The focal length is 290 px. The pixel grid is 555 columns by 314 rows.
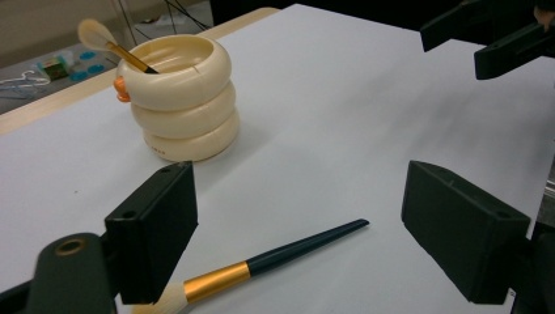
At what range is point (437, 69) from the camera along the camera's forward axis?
0.415 metres

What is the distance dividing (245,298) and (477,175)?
241 mm

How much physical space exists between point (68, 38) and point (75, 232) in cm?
146.0

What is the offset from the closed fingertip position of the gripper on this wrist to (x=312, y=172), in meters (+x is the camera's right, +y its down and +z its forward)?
(0.025, 0.007, 0.168)

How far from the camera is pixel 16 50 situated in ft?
3.900

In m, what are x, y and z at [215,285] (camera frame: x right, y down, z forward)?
(-0.043, 0.090, 0.198)

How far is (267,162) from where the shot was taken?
11.51 inches

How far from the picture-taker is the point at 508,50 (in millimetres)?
190

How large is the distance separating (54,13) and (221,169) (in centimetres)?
144.7

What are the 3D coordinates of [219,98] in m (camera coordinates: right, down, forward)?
(-0.054, -0.055, 0.264)

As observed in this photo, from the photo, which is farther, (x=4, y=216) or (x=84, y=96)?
(x=84, y=96)

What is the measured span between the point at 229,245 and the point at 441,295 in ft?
0.517

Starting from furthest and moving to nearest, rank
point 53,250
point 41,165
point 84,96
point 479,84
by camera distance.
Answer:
point 84,96, point 479,84, point 41,165, point 53,250

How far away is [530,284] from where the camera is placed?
6.1 centimetres

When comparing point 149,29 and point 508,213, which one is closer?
point 508,213

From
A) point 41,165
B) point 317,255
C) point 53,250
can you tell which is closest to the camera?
point 53,250

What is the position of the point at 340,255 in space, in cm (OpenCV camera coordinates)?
(4.9, 7.6, 21.8)

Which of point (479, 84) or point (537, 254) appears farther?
point (479, 84)

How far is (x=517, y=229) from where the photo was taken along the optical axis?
64 millimetres

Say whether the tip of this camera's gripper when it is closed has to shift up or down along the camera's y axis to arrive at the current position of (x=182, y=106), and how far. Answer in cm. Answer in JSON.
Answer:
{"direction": "up", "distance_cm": 5.1}

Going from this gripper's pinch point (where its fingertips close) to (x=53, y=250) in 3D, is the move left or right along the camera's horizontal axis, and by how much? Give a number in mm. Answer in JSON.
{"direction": "left", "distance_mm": 57}

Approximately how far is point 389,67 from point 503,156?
0.201m

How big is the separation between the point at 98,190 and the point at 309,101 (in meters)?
0.257

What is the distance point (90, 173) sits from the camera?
289 millimetres

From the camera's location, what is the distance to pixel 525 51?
189 mm

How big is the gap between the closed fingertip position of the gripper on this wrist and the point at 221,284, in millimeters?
128

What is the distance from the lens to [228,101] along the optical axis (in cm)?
27.6
